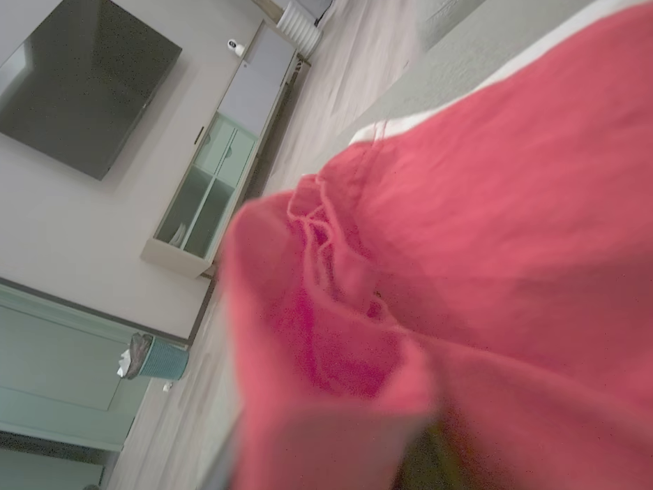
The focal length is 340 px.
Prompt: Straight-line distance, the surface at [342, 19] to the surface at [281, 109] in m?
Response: approximately 0.83 meters

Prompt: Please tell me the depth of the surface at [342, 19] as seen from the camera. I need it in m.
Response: approximately 2.81 meters

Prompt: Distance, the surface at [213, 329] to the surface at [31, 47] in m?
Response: approximately 2.02 meters

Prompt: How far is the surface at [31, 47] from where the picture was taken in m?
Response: approximately 2.12 meters

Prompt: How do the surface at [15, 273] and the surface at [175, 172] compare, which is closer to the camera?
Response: the surface at [15, 273]

